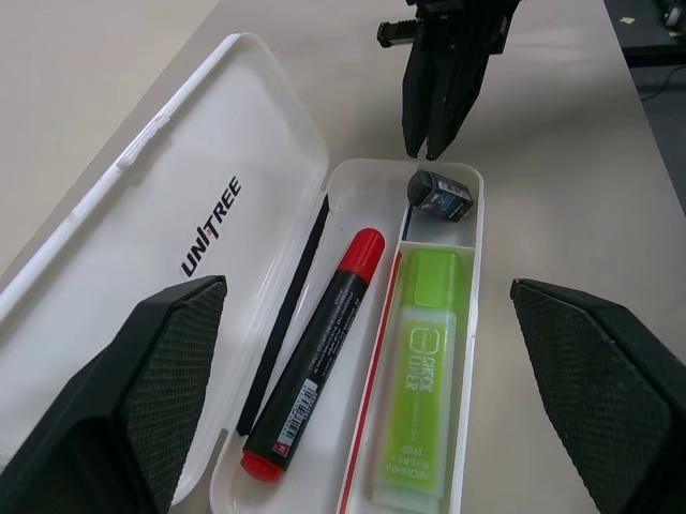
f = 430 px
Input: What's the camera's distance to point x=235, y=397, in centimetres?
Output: 20.7 cm
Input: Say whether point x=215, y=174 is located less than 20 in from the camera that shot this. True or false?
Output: true
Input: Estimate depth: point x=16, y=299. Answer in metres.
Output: 0.140 m
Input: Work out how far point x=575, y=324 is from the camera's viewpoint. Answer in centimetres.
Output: 7.6 cm
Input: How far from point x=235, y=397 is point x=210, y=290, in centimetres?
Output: 13.3 cm
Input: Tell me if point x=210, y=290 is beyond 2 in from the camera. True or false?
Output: true
